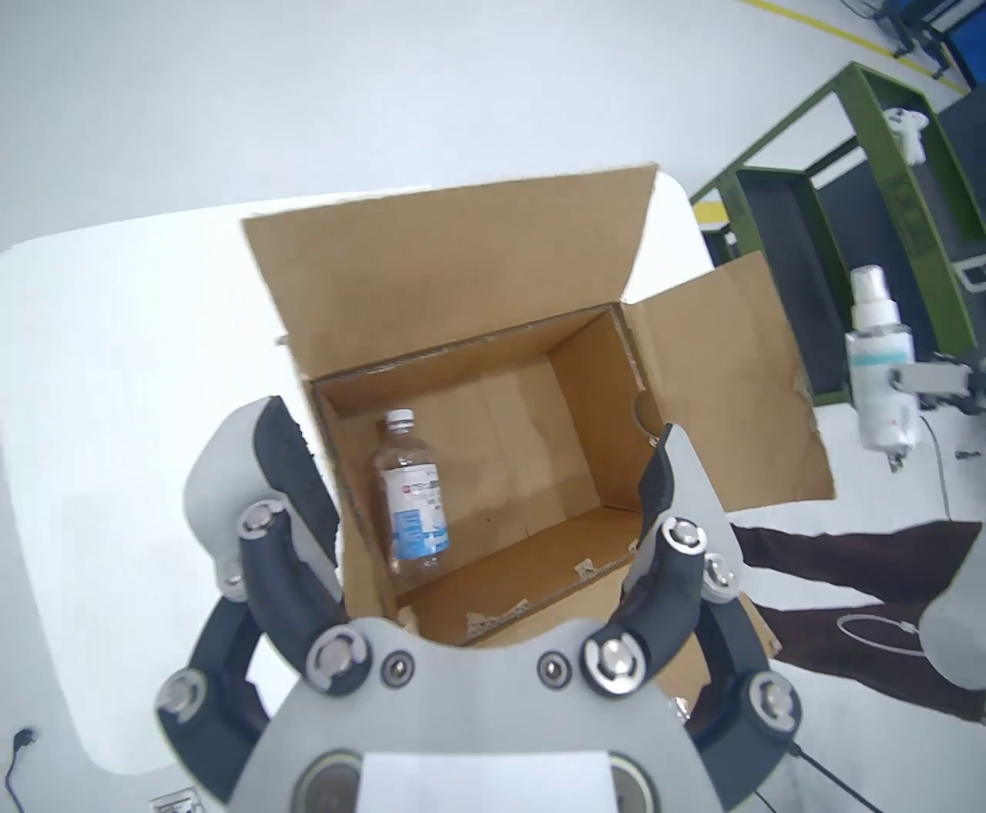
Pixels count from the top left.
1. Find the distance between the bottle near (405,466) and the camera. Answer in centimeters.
38.5
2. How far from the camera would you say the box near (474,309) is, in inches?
11.8
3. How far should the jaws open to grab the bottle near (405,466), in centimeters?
6.0
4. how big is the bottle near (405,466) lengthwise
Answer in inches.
7.8
